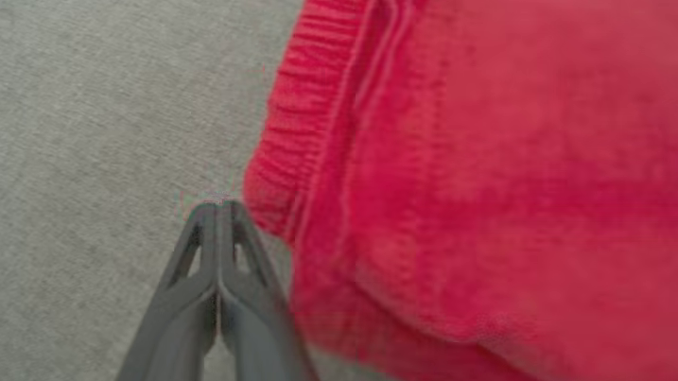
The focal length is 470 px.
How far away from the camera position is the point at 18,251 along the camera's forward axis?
132 millimetres

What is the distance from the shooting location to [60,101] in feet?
0.519

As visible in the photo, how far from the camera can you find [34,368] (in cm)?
11.6

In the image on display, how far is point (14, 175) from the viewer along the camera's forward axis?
144 mm

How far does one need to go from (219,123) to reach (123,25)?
71 millimetres

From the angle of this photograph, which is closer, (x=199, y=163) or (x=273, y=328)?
(x=273, y=328)

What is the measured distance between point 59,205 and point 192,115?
2.15 inches

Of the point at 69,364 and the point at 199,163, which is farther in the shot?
the point at 199,163

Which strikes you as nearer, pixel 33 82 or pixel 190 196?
pixel 190 196

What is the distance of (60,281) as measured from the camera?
12.7cm

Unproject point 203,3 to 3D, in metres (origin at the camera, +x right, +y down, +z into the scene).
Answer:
(-0.054, -0.076, 0.180)

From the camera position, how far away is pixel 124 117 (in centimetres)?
15.3

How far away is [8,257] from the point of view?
13.1 centimetres

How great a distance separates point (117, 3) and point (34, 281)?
0.123 meters

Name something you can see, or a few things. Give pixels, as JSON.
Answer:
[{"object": "garment", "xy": [555, 111]}]

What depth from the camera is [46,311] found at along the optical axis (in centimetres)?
12.3

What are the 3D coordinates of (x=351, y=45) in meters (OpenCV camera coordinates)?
(0.002, -0.032, 0.104)
